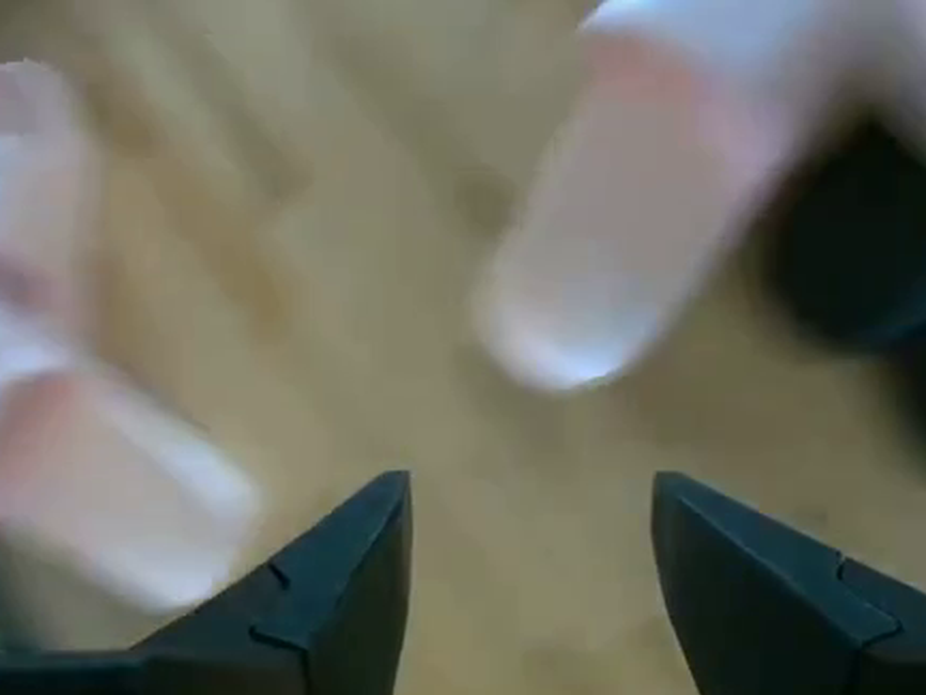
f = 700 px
- How far must I push the gripper forward so the fingertips line up with the pink slide at column 37, row 450?
- 225 millimeters
- From the wrist camera, does the pink slide at column 37, row 450 show up left or right of the gripper?
- Left
